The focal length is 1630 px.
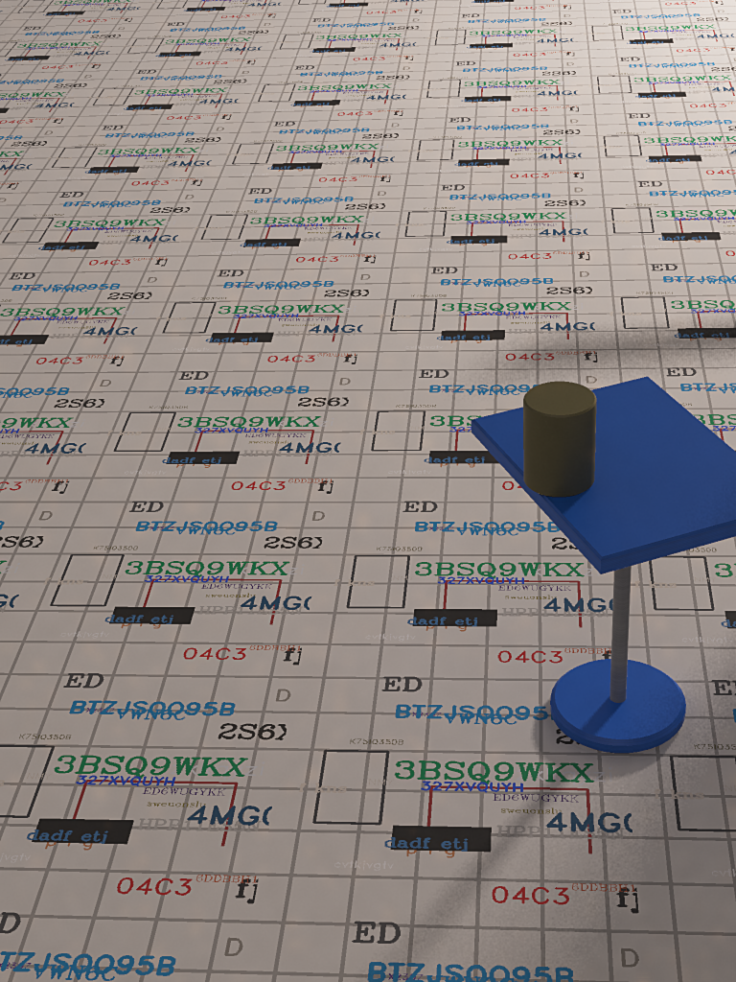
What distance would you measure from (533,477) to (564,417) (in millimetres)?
32

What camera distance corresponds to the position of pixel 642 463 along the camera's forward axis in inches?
25.98

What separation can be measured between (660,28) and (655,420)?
99.6 cm

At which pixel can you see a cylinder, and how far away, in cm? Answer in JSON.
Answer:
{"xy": [559, 438], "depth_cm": 62.7}

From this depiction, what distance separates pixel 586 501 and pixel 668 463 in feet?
0.143

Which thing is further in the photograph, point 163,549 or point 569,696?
point 163,549

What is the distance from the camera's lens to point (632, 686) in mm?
737

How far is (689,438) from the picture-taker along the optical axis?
0.674 meters

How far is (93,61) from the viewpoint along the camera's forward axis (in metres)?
1.584

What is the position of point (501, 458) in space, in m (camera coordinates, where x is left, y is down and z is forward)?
(-0.055, -0.013, 0.676)

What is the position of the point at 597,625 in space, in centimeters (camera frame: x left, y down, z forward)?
(-11.1, 6.5, 78.9)

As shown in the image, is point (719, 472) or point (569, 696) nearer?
point (719, 472)

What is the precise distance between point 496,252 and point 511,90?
346 millimetres

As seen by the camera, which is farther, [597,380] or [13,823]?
[597,380]

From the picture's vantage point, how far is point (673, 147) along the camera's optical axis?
131.3cm

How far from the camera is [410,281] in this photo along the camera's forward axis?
1.127m

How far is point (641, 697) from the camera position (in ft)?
2.394

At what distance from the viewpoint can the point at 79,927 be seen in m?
0.643
